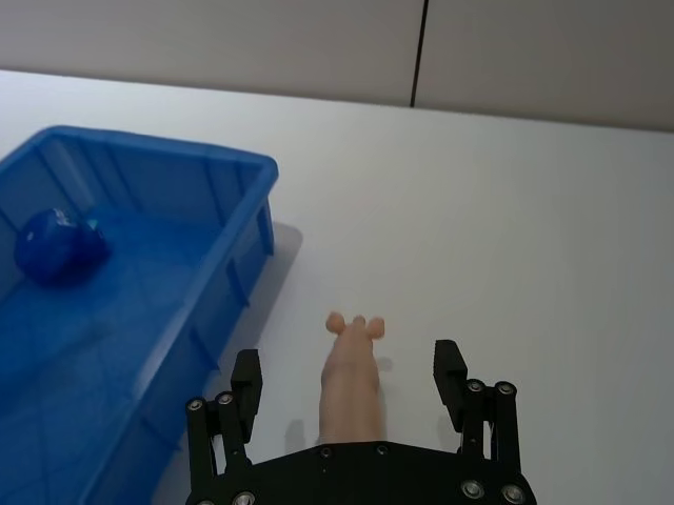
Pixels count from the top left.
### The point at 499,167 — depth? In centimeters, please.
37.6 cm or so.

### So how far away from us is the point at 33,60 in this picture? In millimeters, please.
I'd say 496 mm.

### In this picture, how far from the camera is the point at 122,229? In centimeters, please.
It's roughly 32.1 cm from the lens.

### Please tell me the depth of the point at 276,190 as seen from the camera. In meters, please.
Around 0.357 m.

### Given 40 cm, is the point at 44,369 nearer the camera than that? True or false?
true

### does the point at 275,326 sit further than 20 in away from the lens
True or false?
false

